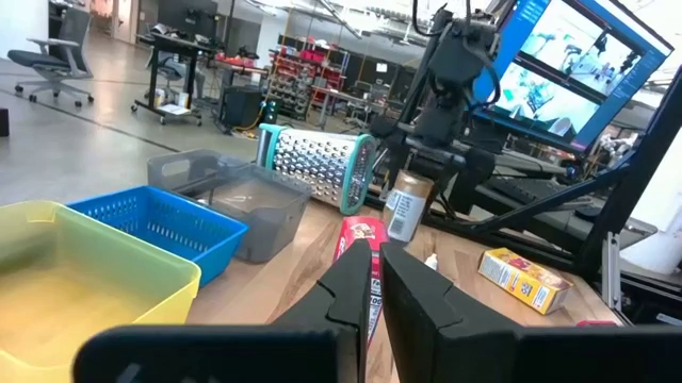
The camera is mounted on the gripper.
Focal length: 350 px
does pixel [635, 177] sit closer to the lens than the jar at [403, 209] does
no
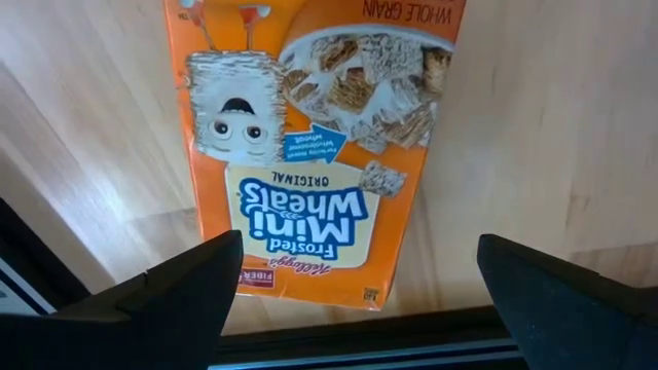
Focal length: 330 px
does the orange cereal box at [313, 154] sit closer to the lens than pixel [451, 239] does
yes
